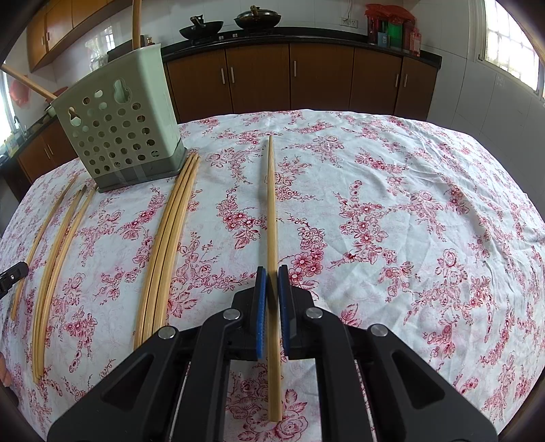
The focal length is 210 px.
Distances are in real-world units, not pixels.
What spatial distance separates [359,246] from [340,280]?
3.1 cm

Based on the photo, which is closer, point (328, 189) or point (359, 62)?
point (328, 189)

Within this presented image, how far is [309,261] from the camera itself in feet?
0.447

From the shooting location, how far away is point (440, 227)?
0.478ft

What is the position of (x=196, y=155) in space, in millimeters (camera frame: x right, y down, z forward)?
(-87, -75, 224)

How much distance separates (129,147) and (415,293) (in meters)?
0.281

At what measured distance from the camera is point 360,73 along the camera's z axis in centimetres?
103.0

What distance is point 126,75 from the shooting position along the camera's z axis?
11.3 centimetres

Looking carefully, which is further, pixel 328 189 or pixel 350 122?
pixel 350 122

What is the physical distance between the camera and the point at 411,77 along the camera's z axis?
979mm

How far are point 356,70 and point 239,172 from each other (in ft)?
4.450

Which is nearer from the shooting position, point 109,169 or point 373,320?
point 373,320

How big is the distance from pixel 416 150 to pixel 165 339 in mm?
329

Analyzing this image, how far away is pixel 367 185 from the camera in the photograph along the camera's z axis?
0.186 meters

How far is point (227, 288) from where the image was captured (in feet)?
0.414

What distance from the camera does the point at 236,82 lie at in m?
1.070

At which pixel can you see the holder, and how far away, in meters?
[119, 126], 0.150 meters

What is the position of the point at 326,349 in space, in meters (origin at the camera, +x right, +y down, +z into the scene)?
(0.018, 0.042, 0.058)
